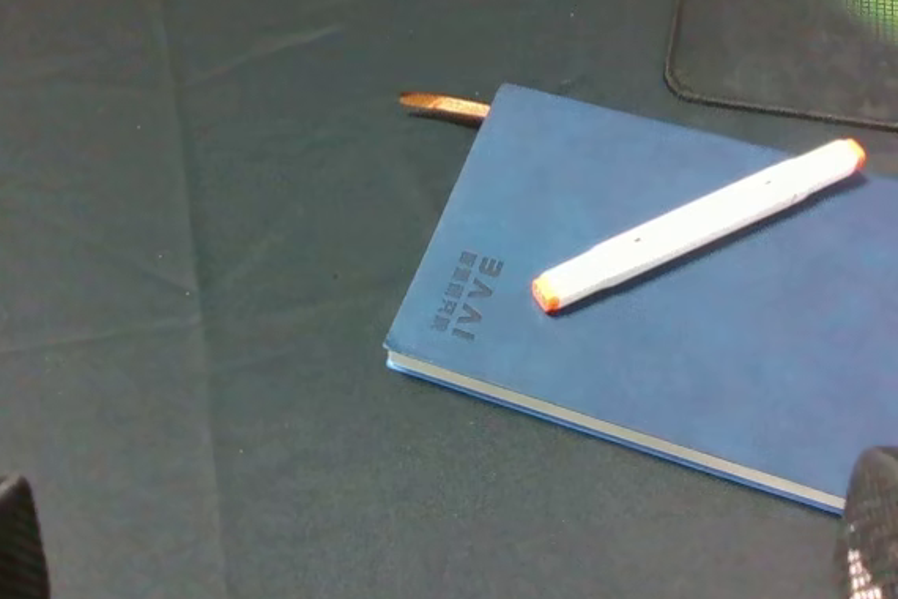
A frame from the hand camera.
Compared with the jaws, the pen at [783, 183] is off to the right.
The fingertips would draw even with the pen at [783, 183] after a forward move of 273mm.
